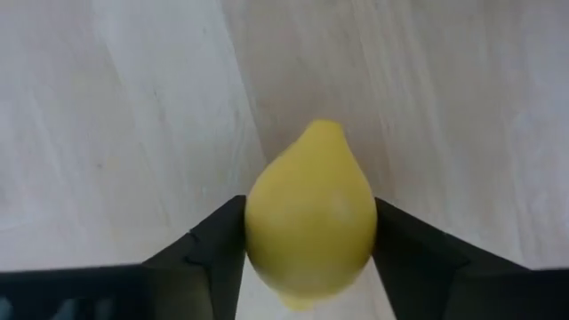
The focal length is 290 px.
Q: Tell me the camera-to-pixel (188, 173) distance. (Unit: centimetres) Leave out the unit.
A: 11.6
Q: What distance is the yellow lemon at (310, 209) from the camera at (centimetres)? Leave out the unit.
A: 8.0
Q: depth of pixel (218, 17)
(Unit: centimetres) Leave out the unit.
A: 10.6
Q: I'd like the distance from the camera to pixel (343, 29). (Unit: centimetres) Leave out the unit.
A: 10.6
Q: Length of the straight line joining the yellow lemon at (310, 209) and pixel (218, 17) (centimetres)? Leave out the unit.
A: 7.9
